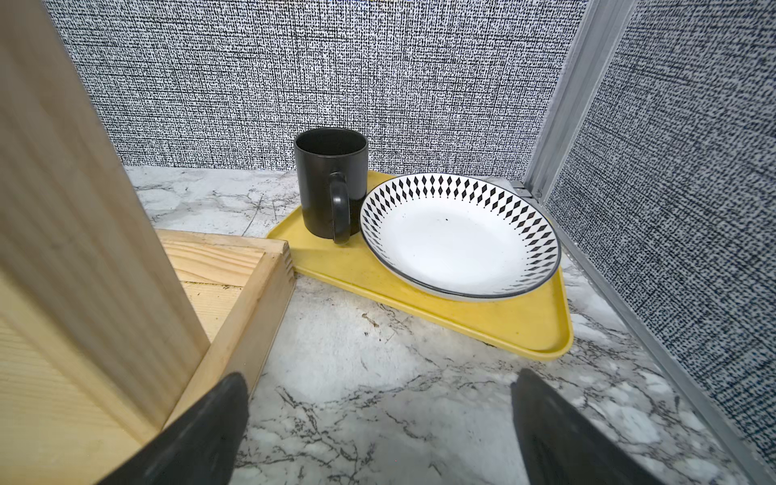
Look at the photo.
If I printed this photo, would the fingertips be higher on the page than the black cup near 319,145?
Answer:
no
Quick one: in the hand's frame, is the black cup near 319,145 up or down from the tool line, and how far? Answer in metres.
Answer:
up: 0.034
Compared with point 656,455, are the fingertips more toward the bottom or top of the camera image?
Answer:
top
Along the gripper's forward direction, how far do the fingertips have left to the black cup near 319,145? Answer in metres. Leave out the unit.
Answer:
0.264
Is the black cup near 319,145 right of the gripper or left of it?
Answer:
left
